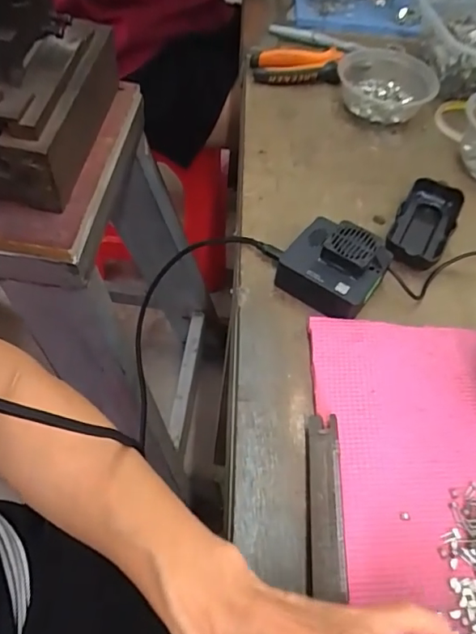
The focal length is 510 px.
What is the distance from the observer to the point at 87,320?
59.1 centimetres

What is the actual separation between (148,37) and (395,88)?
44.7 centimetres

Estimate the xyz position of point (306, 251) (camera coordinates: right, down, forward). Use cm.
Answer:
(5.8, -5.6, 43.3)

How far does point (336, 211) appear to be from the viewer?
0.512 m

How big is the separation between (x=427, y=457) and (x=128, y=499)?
21.0 cm

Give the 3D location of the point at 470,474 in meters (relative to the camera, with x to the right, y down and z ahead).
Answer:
(0.162, 0.110, 0.353)

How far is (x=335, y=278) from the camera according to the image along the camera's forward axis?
414 mm

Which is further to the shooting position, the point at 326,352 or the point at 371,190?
the point at 371,190

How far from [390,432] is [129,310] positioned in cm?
94.2

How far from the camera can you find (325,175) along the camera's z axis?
1.742 ft

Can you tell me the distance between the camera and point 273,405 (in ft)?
1.260

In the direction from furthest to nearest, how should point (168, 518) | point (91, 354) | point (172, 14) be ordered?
point (172, 14), point (91, 354), point (168, 518)

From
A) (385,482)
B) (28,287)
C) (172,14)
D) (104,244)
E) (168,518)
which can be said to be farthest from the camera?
(104,244)

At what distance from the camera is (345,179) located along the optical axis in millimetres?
518

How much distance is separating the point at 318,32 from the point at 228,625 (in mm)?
687

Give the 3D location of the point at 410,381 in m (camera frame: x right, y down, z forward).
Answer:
(0.133, 0.050, 0.393)

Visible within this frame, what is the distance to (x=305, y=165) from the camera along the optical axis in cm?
54.7

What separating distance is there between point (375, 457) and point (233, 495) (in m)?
0.103

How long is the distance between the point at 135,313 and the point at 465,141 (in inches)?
33.87

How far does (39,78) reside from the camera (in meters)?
0.493

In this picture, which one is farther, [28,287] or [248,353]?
[28,287]

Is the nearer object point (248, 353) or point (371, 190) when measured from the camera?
point (248, 353)

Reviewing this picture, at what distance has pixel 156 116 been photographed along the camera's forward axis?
0.958 m
